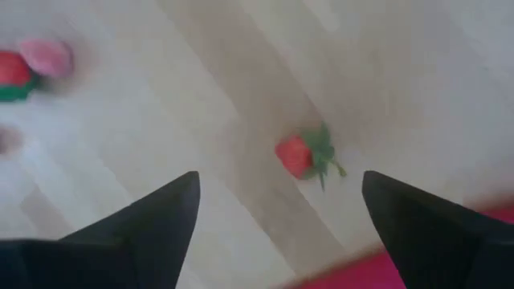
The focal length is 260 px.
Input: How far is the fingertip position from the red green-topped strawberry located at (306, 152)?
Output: Roughly 5.7 centimeters.
